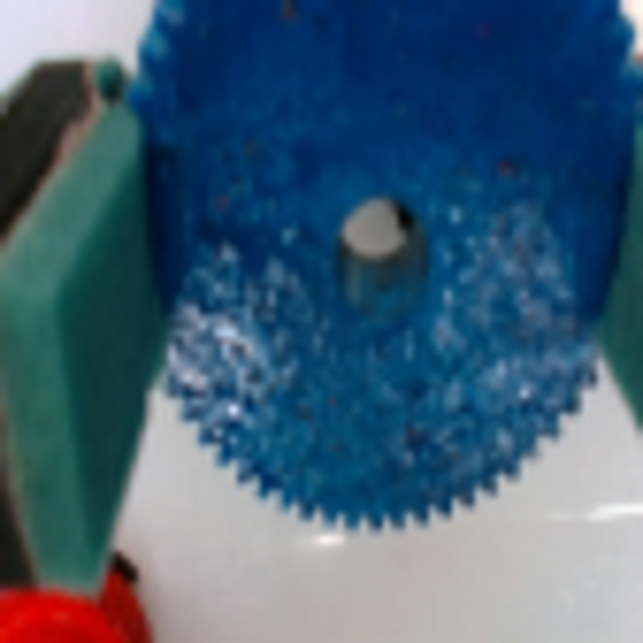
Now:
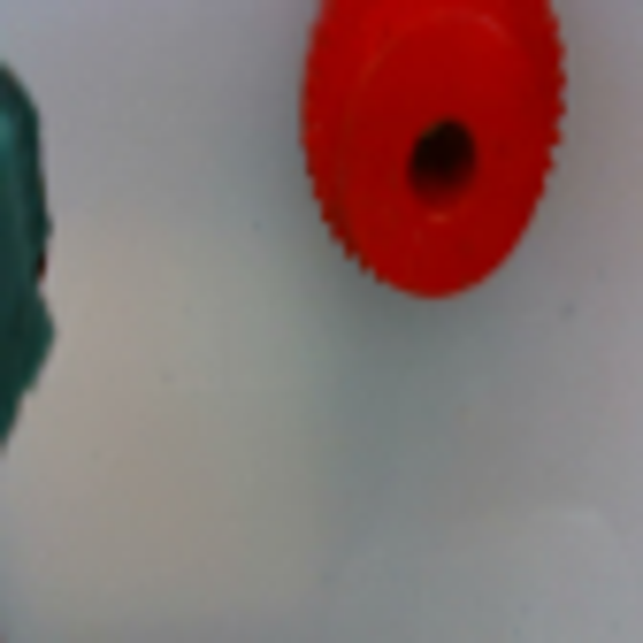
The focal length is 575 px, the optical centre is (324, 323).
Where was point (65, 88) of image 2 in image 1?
out of view
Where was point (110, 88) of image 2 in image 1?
out of view
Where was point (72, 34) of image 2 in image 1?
out of view
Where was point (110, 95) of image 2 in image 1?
out of view
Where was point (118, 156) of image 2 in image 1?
out of view
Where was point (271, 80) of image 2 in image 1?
out of view
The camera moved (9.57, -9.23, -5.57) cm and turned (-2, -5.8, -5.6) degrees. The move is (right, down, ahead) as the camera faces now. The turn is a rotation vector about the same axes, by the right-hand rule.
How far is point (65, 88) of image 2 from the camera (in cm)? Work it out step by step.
Same point in image 1: out of view, so can't triangulate
Depth: about 29.2 cm
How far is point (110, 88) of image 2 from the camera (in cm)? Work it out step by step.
Same point in image 1: out of view, so can't triangulate
Depth: about 29.8 cm
